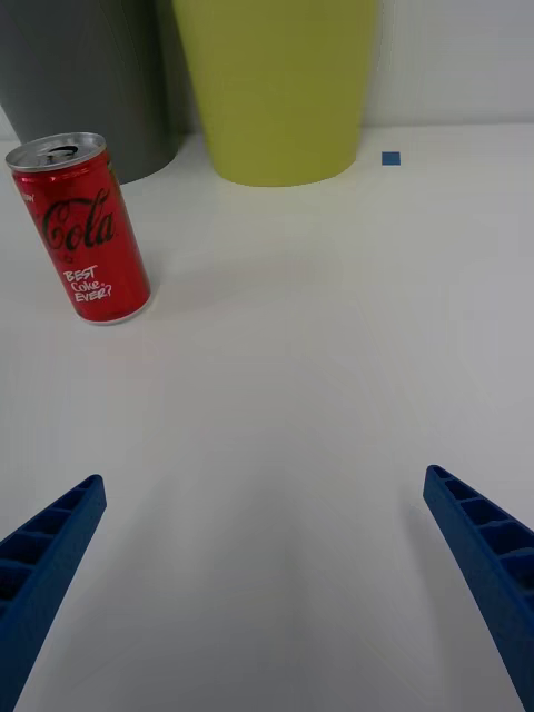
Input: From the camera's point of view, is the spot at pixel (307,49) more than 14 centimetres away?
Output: Yep
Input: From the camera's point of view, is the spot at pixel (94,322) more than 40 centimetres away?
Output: Nope
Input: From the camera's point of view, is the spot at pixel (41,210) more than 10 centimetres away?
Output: Yep
